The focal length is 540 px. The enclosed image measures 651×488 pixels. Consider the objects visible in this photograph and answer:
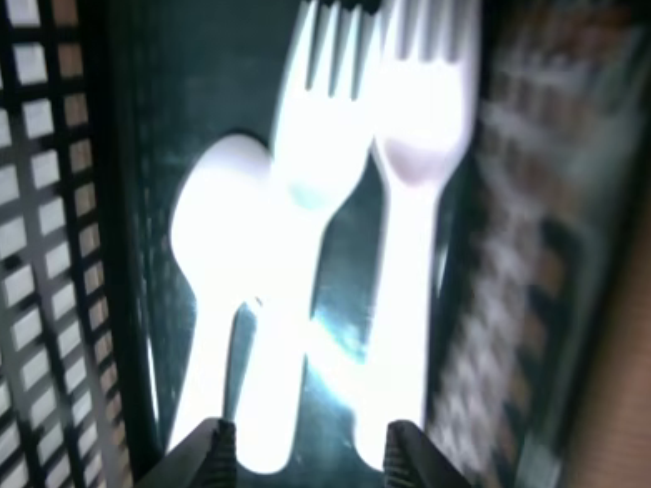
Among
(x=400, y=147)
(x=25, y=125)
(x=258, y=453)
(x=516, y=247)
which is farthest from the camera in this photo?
(x=258, y=453)

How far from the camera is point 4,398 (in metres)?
0.13

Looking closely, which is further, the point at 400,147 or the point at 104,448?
the point at 104,448

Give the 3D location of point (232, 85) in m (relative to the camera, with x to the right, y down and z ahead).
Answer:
(-0.027, -0.045, 0.154)

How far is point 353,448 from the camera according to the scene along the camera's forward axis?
0.640 ft

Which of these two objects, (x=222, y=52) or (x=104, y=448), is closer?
(x=222, y=52)

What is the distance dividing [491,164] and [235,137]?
76 mm

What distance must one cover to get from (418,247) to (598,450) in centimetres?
10.9

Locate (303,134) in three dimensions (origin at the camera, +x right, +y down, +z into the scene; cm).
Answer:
(-0.6, -3.1, 15.2)

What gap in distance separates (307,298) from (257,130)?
0.06 meters

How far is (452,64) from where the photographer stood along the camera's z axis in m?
0.14

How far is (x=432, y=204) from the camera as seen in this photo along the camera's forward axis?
15.3cm

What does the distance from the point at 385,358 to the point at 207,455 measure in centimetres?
9.9

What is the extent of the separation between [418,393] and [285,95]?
102mm

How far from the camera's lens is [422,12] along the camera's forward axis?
0.14 metres

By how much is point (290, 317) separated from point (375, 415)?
1.78 inches

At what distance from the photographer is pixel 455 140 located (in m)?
0.14

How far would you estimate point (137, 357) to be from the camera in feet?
0.62

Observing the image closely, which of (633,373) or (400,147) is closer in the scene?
(400,147)

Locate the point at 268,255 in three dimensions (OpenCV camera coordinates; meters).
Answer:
(-0.018, 0.004, 0.167)

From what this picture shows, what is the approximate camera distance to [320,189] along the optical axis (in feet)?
0.52

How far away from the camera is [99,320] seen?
16.7cm

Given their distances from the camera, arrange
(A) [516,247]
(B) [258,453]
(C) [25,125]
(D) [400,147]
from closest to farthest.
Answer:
(C) [25,125] < (D) [400,147] < (A) [516,247] < (B) [258,453]
